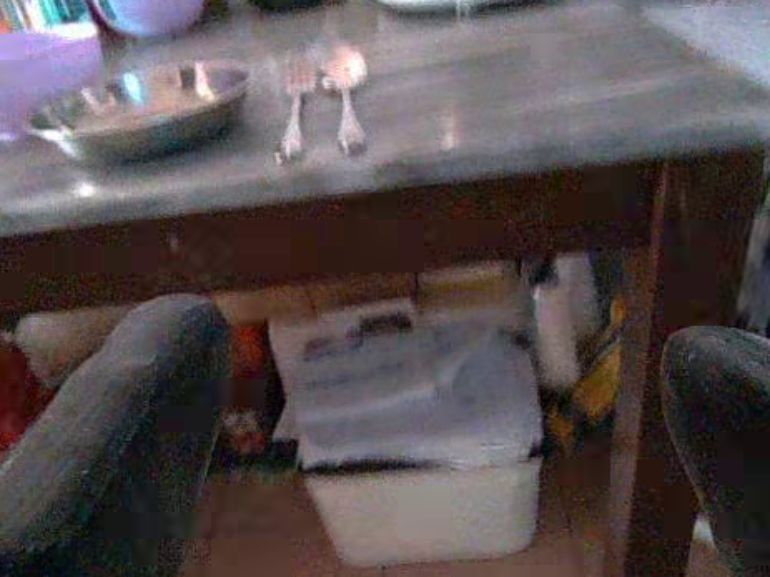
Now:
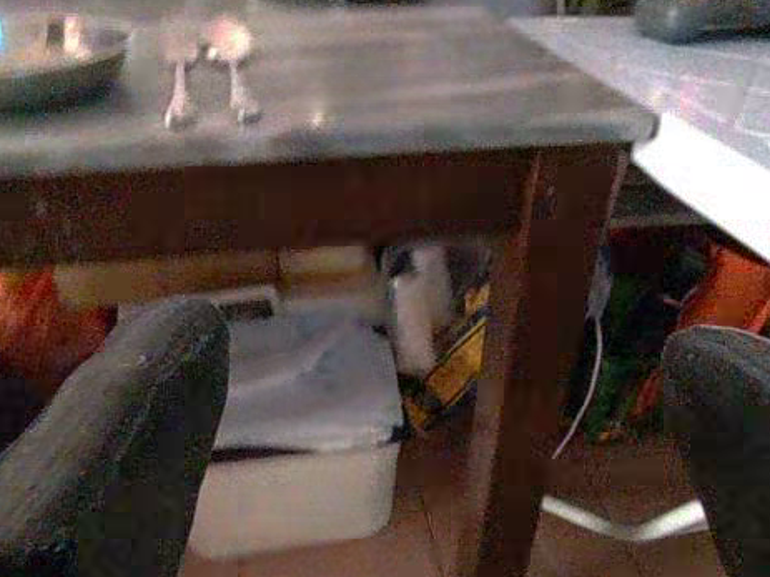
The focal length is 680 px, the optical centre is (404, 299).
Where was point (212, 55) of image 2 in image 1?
[327, 85]
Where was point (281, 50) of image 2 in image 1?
[397, 73]
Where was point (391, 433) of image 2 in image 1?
[530, 448]
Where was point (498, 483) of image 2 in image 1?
[639, 510]
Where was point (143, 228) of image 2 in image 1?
[262, 259]
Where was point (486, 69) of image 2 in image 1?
[611, 72]
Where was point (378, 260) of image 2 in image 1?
[518, 270]
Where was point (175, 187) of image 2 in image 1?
[289, 219]
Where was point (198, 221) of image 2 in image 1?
[313, 251]
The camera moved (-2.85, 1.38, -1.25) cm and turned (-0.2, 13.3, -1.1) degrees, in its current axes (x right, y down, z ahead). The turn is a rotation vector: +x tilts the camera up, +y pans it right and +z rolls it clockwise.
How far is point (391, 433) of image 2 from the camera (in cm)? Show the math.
In image 1: (530, 448)
Lens distortion: small
Corrected for the turn = (530, 448) rotated by (0.2, -13.3, 1.1) degrees = (368, 444)
Shift in x = 368 − 391 = -23 px
Pixels from centre = 368 − 404 = -36 px
Depth = (focal length × move right − pixels from centre × move ahead) ÷ shift = (680 × (-2.85) − (-36) × (-1.25)) ÷ (-23) = (-1938 − 45) ÷ (-23) = -1983 ÷ (-23) = 86.2 cm
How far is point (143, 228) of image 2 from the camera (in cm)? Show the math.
In image 1: (262, 259)
Lens distortion: small
Corrected for the turn = (262, 259) rotated by (0.2, -13.3, 1.1) degrees = (86, 249)
Shift in x = 86 − 143 = -57 px
Pixels from centre = 86 − 404 = -318 px
Depth = (focal length × move right − pixels from centre × move ahead) ÷ shift = (680 × (-2.85) − (-318) × (-1.25)) ÷ (-57) = (-1938 − 397.5) ÷ (-57) = -2335.5 ÷ (-57) = 41.0 cm
